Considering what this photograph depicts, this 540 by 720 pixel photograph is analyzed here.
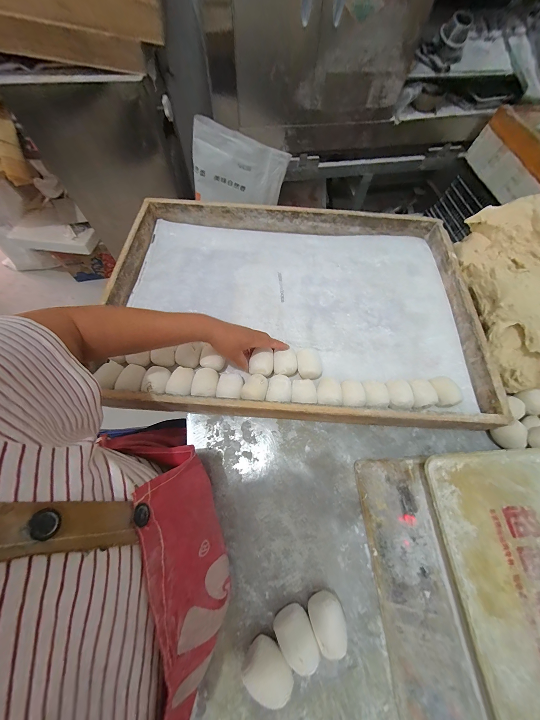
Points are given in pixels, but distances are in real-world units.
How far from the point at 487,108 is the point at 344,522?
6.398 ft

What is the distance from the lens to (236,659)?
1.137 feet

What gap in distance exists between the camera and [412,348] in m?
0.56

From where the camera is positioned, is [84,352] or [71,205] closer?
[84,352]

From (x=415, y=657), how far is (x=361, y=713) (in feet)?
0.34

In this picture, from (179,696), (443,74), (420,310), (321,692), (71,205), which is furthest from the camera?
(71,205)

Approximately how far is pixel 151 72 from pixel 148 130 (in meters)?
0.21

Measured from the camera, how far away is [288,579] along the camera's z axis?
1.267 feet

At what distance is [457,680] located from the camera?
0.30 m

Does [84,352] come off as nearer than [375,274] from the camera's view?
Yes

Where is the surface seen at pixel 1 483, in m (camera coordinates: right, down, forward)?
(-0.181, 0.083, 0.163)

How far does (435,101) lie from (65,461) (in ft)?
6.19

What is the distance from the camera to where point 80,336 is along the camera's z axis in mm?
338

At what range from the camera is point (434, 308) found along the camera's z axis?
593 millimetres

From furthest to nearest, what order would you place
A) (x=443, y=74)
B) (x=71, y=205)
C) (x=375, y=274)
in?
(x=71, y=205), (x=443, y=74), (x=375, y=274)

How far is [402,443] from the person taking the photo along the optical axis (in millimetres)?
476

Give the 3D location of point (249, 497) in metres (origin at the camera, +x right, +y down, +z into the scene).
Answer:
(-0.036, 0.244, 0.431)

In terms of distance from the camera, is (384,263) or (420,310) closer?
(420,310)

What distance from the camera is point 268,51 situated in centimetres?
93.1

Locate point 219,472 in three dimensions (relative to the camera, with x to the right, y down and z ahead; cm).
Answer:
(-9.2, 20.6, 44.5)

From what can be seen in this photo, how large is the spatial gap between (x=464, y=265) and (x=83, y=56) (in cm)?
131.2

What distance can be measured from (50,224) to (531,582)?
2.16 metres

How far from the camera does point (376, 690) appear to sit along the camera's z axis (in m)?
0.34
